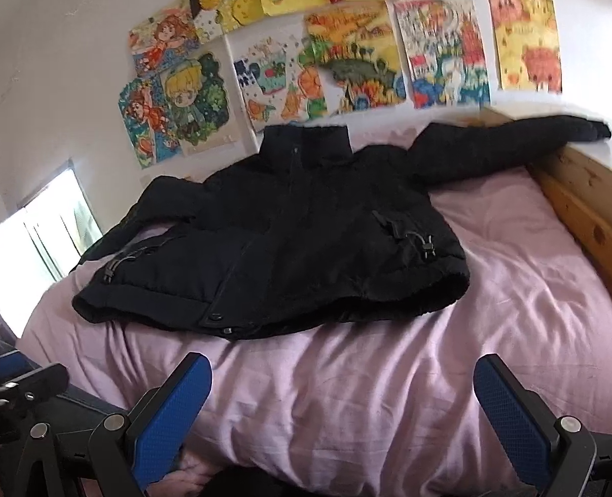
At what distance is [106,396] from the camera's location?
33.6 cm

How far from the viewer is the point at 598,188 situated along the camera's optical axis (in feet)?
1.028

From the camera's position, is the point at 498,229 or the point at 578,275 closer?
the point at 578,275

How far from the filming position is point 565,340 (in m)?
0.212

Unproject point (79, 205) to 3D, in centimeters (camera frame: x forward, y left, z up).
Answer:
(143.3, 129.3, 25.5)

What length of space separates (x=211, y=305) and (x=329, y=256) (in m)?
0.147

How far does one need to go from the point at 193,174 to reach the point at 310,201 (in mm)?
719

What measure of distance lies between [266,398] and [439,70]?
972mm

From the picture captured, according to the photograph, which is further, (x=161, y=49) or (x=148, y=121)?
(x=148, y=121)

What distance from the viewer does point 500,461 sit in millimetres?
192

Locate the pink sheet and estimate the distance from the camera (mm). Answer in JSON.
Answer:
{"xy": [388, 380], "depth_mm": 248}

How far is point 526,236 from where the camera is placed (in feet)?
1.201

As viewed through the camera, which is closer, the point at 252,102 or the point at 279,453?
the point at 279,453

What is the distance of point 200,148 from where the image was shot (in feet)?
3.641

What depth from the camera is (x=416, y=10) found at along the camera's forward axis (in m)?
0.701

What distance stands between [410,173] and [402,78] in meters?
0.439

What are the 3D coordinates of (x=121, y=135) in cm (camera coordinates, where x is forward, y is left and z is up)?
(113.4, 81.1, 49.5)

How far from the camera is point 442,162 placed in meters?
0.579
